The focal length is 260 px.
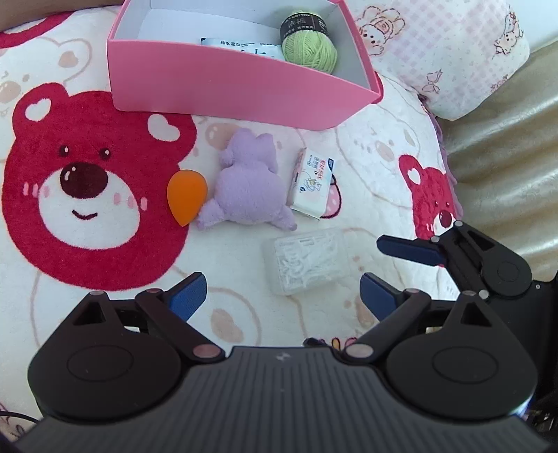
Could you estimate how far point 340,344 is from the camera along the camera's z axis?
285 mm

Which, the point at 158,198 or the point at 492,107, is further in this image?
the point at 492,107

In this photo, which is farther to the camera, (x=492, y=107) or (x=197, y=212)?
(x=492, y=107)

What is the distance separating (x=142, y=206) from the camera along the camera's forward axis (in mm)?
230

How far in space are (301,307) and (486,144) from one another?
2.727ft

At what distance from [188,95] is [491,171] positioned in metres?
0.872

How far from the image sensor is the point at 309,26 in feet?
0.957

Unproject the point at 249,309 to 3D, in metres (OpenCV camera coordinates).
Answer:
(-0.032, 0.096, 0.251)

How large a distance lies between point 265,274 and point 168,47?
0.774 feet

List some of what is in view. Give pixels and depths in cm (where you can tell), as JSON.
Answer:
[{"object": "pink box", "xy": [223, 91], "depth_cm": 23.6}, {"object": "green yarn ball", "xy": [309, 49], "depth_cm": 29.5}, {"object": "bed blanket", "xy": [104, 267], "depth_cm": 19.8}, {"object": "white packet", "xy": [241, 47]}, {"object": "purple plush", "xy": [249, 185], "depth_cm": 25.0}, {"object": "orange sponge", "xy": [185, 197], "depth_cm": 23.0}]

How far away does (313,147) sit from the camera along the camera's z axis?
0.341 metres

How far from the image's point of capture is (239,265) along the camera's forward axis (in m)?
0.259

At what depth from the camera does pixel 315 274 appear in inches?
10.58

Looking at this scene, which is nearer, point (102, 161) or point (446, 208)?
point (102, 161)

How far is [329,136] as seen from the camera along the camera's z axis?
0.357 metres

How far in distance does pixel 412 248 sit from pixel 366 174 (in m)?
0.215

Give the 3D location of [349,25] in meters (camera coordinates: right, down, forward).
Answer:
(0.098, -0.274, 0.294)

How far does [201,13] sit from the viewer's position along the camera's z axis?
300mm
